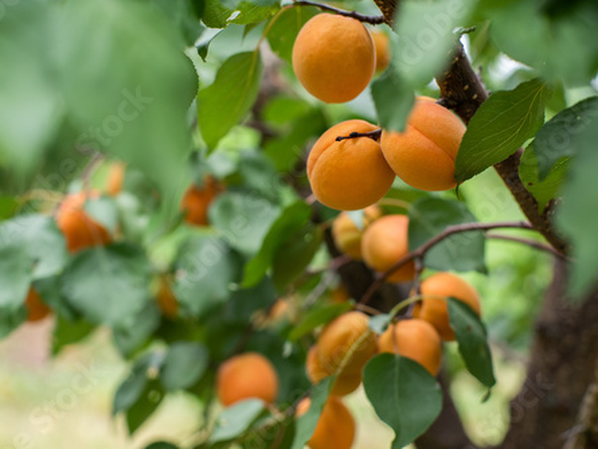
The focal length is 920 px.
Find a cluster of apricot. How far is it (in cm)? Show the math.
Pixel: (378, 149)
Endpoints: (305, 24), (425, 190)
Span in pixels = √((425 - 305)² + (190 - 24)²) = 205 px
Physical span ≈ 10.4 cm
Depth = focal length × physical span / span in pixels = 920 × 10.4 / 205 = 46.7 cm
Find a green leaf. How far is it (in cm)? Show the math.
Pixel: (501, 127)
Endpoints: (456, 178), (544, 84)
Span in pixels = √((544 - 456)² + (178 - 84)²) = 129 px
Physical span ≈ 6.2 cm
Depth = focal length × physical span / span in pixels = 920 × 6.2 / 129 = 44.2 cm
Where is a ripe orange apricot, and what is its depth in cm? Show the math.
Pixel: (348, 168)
Endpoints: (337, 124), (358, 209)
Span in pixels = √((358 - 337)² + (209 - 124)²) = 88 px
Physical span ≈ 4.4 cm
Depth = focal length × physical span / span in pixels = 920 × 4.4 / 88 = 46.0 cm
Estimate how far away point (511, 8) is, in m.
0.326
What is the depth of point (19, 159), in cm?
27.8
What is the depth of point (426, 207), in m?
0.655
